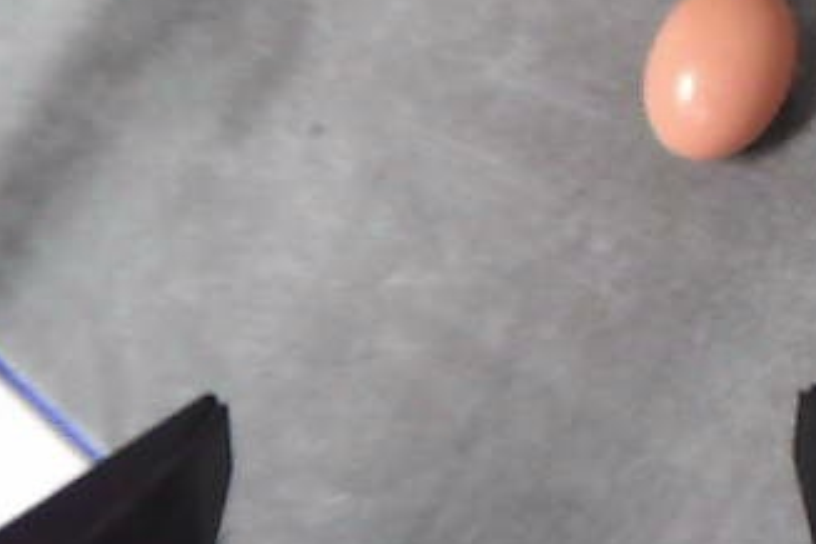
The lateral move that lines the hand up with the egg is 6.2 centimetres right.
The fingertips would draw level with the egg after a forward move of 21.5 centimetres.
